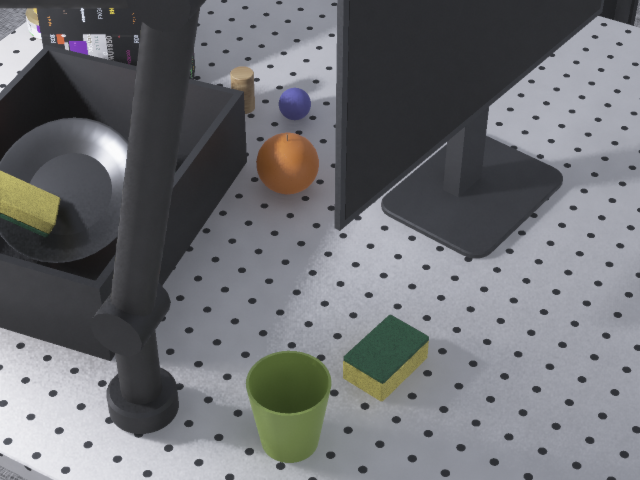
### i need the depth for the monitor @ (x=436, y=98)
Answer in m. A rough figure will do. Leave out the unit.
1.5

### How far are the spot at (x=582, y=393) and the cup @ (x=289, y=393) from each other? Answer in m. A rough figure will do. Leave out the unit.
0.3

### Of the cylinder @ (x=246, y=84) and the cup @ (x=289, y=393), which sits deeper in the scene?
cylinder

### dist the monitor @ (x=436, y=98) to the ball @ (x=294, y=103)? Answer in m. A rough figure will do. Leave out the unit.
0.4

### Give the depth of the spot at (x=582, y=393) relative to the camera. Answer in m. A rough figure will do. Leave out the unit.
1.5

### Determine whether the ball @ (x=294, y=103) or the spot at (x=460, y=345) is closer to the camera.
spot at (x=460, y=345)

